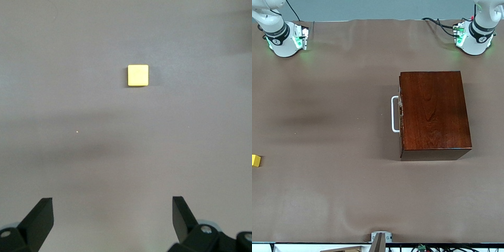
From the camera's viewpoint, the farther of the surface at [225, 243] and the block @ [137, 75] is the block @ [137, 75].
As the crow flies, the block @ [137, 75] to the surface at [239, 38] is 0.279 m.
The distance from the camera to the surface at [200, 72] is 0.533 m.
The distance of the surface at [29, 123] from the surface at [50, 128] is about 0.060 m.
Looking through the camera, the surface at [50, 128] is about 0.569 m away.
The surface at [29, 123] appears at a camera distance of 0.567 m.
